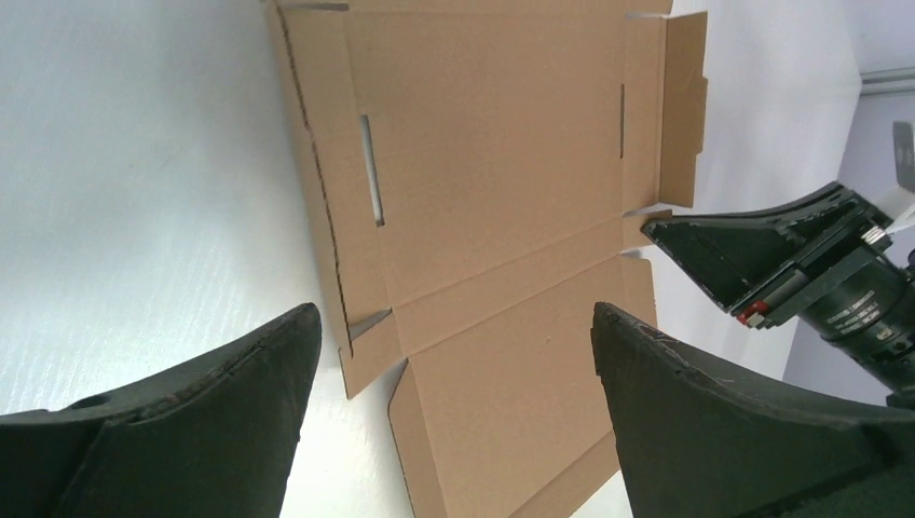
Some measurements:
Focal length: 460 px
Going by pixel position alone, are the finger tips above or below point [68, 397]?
above

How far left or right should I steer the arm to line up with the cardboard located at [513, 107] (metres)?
right by 0.031 metres

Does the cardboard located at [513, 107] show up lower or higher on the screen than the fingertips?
higher

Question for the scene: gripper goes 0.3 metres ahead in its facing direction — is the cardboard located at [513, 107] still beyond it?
no

